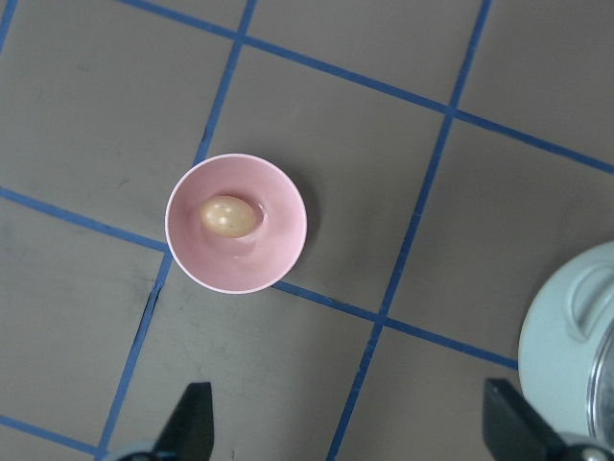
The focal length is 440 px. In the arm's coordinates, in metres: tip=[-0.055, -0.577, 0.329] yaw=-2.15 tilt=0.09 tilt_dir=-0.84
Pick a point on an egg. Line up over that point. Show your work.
Egg: pixel (228, 216)
Going straight down, the gripper lands at: (314, 280)
Gap right in the image ≈ -0.091 m
Gap up in the image ≈ 0.071 m
Image right, in the arm's axes = (cos(yaw), sin(yaw)) = (cos(-2.15), sin(-2.15)) = (-0.547, -0.837)
Image up, in the arm's axes = (-sin(yaw), cos(yaw)) = (0.837, -0.547)
Move = gap right · image right + gap up · image up = -0.091 · (-0.547, -0.837) + 0.071 · (0.837, -0.547) = (0.109, 0.037) m
Target = tip + move = (-0.055, -0.577) + (0.109, 0.037) = (0.054, -0.540) m
Distance to move = √(0.109² + 0.037²) = 0.115 m
Lined up before moving (within 0.02 m)? 0.115 ≥ 0.02, so no
